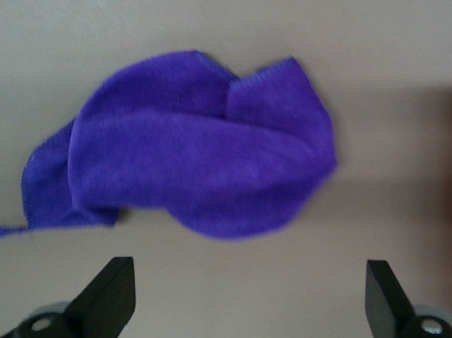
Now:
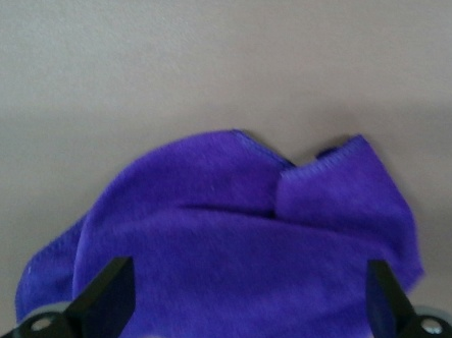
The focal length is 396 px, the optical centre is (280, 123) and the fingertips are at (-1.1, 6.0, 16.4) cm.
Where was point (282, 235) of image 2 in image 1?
[229, 131]
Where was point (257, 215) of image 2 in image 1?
[211, 116]
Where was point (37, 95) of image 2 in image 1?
[34, 18]
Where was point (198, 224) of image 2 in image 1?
[165, 122]
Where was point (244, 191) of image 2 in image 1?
[202, 99]
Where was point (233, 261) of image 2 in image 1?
[191, 149]
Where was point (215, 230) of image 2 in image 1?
[178, 126]
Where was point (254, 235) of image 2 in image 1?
[208, 131]
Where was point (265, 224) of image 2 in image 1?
[217, 122]
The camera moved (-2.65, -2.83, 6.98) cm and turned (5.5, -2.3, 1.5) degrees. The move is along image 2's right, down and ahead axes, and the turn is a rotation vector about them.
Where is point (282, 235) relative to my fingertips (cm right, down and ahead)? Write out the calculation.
Match in image 1: (229, 131)
Lens distortion: small
Without the rotation = (229, 131) rotated by (-5.5, 2.3, -1.5) degrees = (246, 170)
Disparity in y = 170 − 235 = -65 px
Pixels from centre = 170 − 123 = 47 px
Depth = (focal length × move down − pixels from centre × move ahead) ÷ disparity = (396 × (-2.83) − 47 × 6.98) ÷ (-65) = (-1120.68 − 328.06) ÷ (-65) = -1448.74 ÷ (-65) = 22.3 cm
Right of the camera = (x − centre x) × depth ÷ focal length = (282 − 280) × 22.3 ÷ 396 = 0.1 cm
Down from the camera = (y − centre y) × depth ÷ focal length = (235 − 123) × 22.3 ÷ 396 = 6.3 cm
Offset = (right, down, depth) − fingertips = (0.1, 6.3, 22.3) − (-1.1, 6.0, 16.4) = (1.2, 0.3, 5.9) cm
Between the fingers? no
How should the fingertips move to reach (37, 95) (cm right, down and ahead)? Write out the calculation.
Match in image 1: (34, 18)
Lens distortion: small
Without the rotation = (34, 18) rotated by (-5.5, 2.3, -1.5) degrees = (58, 66)
Disparity in y = 66 − 95 = -29 px
Pixels from centre = 66 − 123 = -57 px
Depth = (focal length × move down − pixels from centre × move ahead) ÷ disparity = (396 × (-2.83) − (-57) × 6.98) ÷ (-29) = (-1120.68 − (-397.86)) ÷ (-29) = -722.82 ÷ (-29) = 24.9 cm
Right of the camera = (x − centre x) × depth ÷ focal length = (37 − 280) × 24.9 ÷ 396 = -15.3 cm
Down from the camera = (y − centre y) × depth ÷ focal length = (95 − 123) × 24.9 ÷ 396 = -1.8 cm
Offset = (right, down, depth) − fingertips = (-15.3, -1.8, 24.9) − (-1.1, 6.0, 16.4) = (-14.2, -7.8, 8.5) cm
Between the fingers? no
